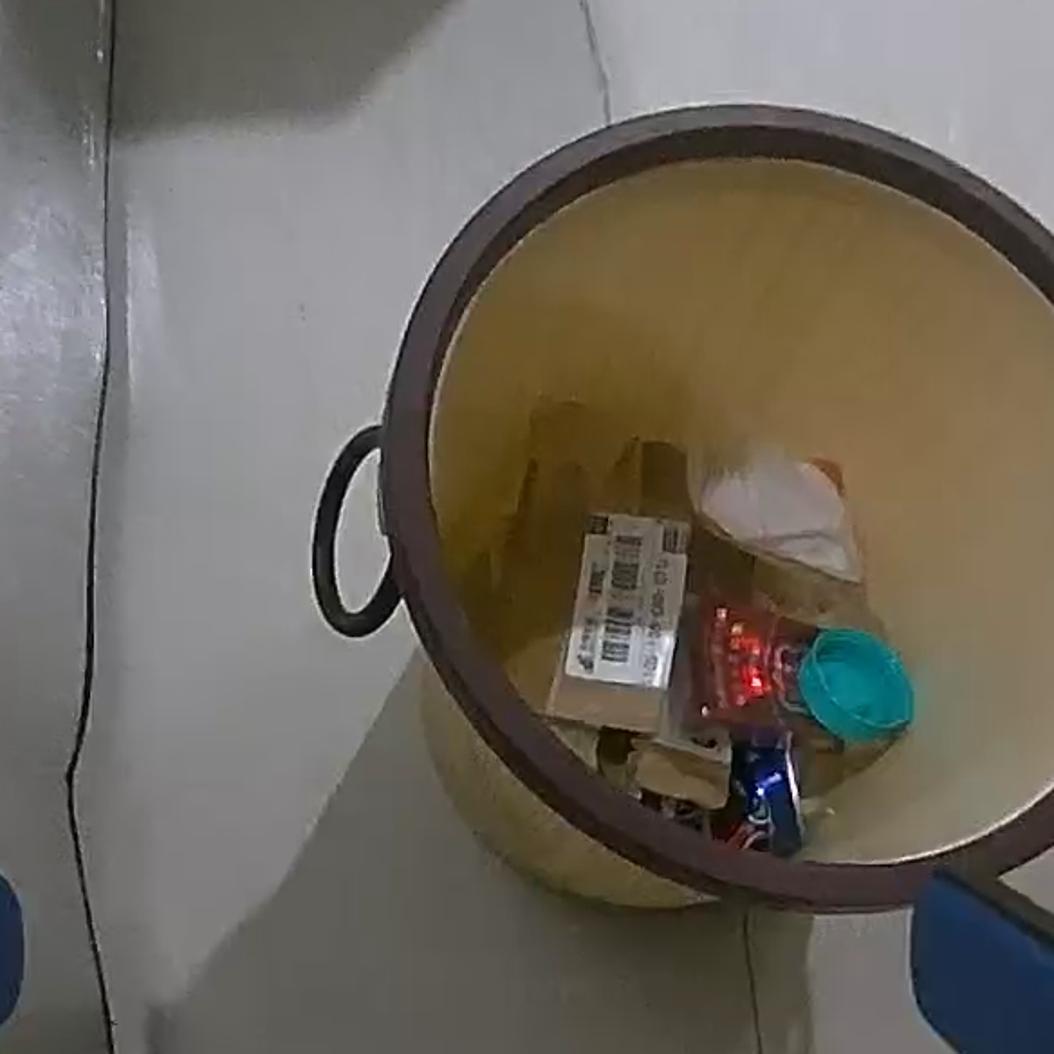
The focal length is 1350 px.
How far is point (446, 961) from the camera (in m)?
0.566
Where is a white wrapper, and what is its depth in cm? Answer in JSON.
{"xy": [769, 504], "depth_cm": 52.9}
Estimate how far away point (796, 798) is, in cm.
53.4
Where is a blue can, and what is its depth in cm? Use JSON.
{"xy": [769, 793], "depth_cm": 53.1}
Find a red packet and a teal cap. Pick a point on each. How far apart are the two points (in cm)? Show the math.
Red packet: at (742, 657), depth ≈ 53.1 cm
Teal cap: at (854, 684), depth ≈ 53.2 cm
Offset in the image plane ≈ 4.9 cm
Depth offset = 53.2 - 53.1 = 0.1 cm
Total distance = √(offset in the image plane² + depth offset²) = √(4.9² + 0.1²) = 4.9 cm
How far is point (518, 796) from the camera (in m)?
0.475
